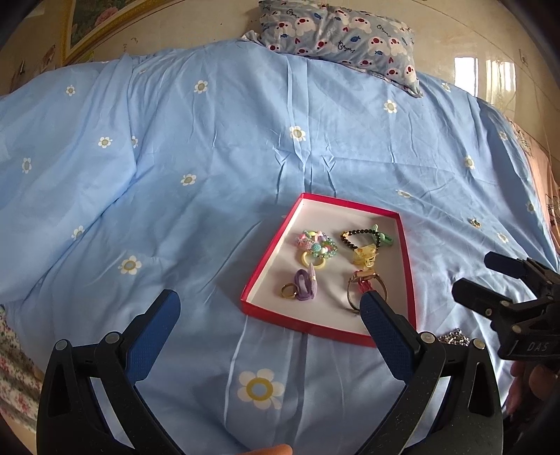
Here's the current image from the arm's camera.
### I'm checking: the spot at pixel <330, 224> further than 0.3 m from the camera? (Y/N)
Y

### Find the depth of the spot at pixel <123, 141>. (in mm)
569 mm, roughly.

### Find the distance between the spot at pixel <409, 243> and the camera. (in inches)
About 13.7 in from the camera.

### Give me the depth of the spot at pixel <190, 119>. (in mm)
562 mm or so.

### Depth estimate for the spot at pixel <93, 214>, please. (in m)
Around 0.453 m.

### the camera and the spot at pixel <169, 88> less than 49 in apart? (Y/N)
Y

